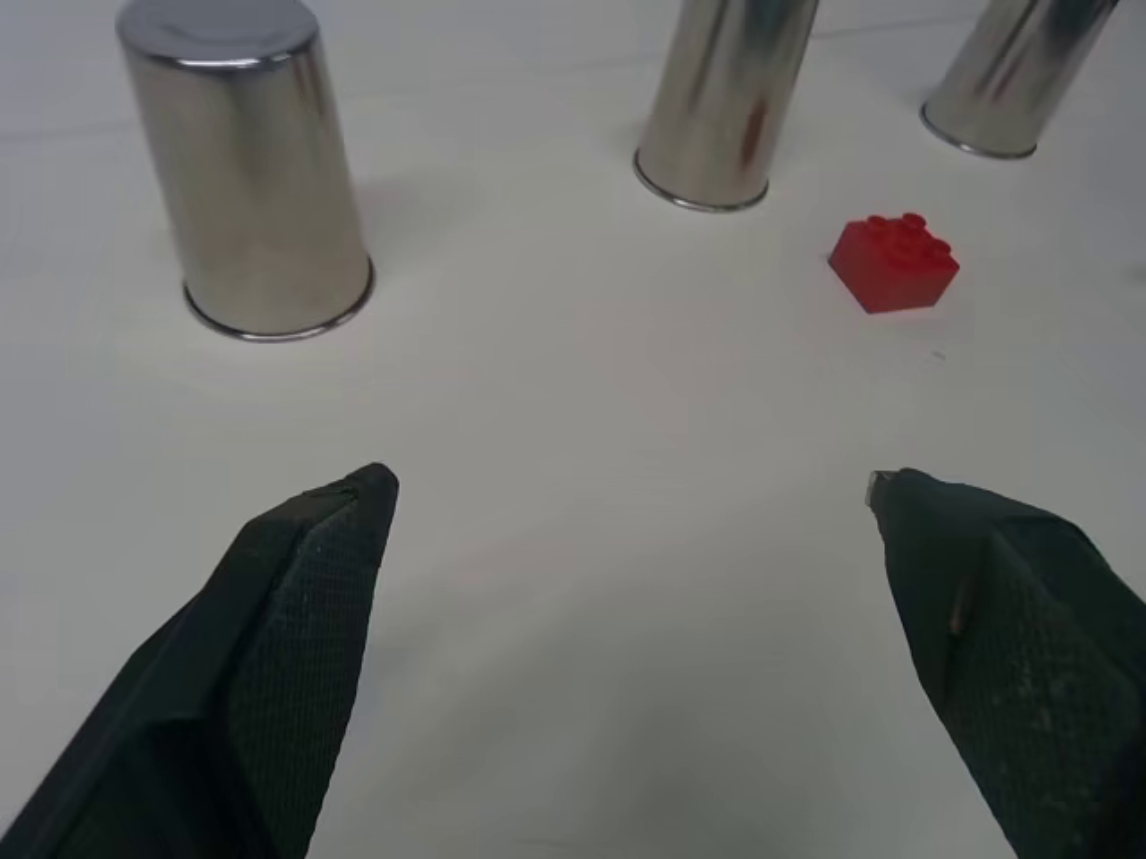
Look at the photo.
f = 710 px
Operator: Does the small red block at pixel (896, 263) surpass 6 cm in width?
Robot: No.
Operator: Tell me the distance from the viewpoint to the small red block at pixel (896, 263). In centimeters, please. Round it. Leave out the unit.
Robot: 25
